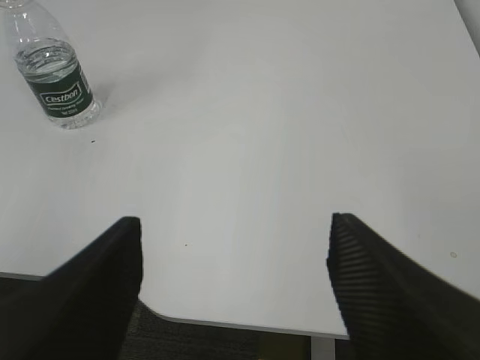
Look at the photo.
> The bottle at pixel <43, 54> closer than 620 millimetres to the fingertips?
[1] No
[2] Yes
[2]
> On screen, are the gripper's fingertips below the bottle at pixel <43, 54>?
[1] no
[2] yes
[2]
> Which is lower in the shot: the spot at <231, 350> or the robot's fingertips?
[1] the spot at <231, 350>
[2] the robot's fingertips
[1]
